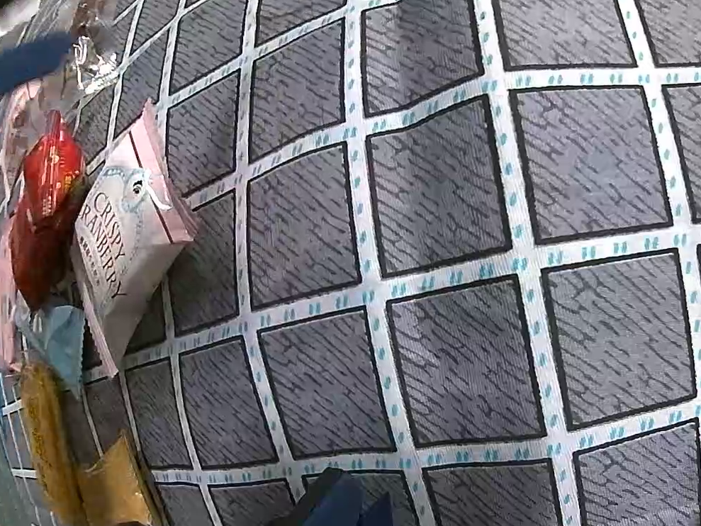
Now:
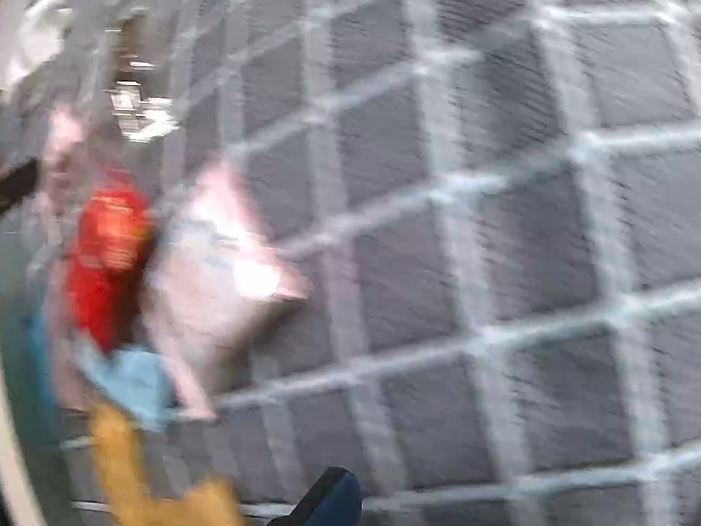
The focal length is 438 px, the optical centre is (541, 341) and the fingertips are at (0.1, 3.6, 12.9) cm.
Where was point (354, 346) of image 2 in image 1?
[253, 299]
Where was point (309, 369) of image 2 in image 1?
[210, 324]
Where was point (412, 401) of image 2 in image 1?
[304, 360]
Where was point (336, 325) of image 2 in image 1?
[238, 277]
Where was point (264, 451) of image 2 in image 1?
[171, 413]
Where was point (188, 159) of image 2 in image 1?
[128, 113]
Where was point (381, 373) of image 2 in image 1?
[277, 329]
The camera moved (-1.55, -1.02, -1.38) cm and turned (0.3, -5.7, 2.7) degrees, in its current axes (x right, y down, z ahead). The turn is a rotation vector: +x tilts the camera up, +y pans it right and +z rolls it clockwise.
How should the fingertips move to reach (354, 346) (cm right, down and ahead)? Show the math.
Match in image 1: (253, 299)
Lens distortion: too large to triangulate
Depth by eye: about 13.6 cm
Right of the camera: about -6.2 cm
Down from the camera: about 0.2 cm
Offset = (right, down, depth) - fingertips = (-6.2, 0.2, 13.6) - (0.1, 3.6, 12.9) = (-6.3, -3.4, 0.7) cm
If I closed now, would that point be between the fingertips? no
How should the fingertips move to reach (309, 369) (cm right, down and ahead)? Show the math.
Match in image 1: (210, 324)
Lens distortion: too large to triangulate
Depth by eye: about 14.0 cm
Right of the camera: about -8.3 cm
Down from the camera: about 1.0 cm
Offset = (right, down, depth) - fingertips = (-8.3, 1.0, 14.0) - (0.1, 3.6, 12.9) = (-8.4, -2.6, 1.1) cm
If I closed now, would that point be between the fingertips? no
